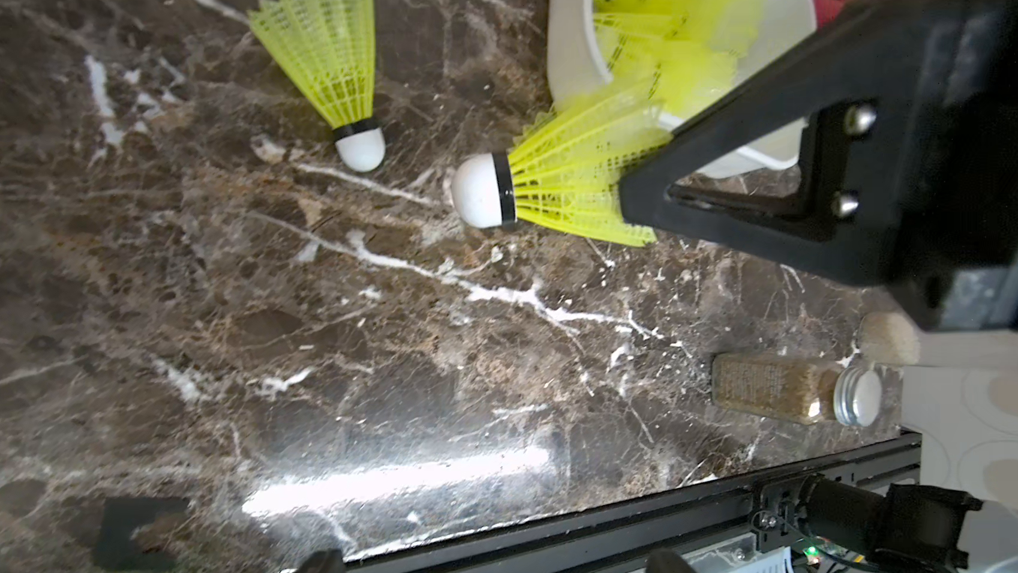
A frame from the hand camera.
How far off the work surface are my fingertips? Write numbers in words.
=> eighteen centimetres
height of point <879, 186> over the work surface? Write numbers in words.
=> twenty-one centimetres
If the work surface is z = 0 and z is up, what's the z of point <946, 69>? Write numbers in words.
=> twenty-three centimetres
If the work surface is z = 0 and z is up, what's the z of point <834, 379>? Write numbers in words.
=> ten centimetres
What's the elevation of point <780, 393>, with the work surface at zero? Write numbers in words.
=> six centimetres
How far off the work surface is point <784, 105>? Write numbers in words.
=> twenty centimetres
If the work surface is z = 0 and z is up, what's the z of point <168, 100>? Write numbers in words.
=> zero centimetres
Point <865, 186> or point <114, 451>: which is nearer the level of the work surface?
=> point <114, 451>
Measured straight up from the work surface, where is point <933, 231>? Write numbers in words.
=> twenty-two centimetres
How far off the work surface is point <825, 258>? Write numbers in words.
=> twenty centimetres
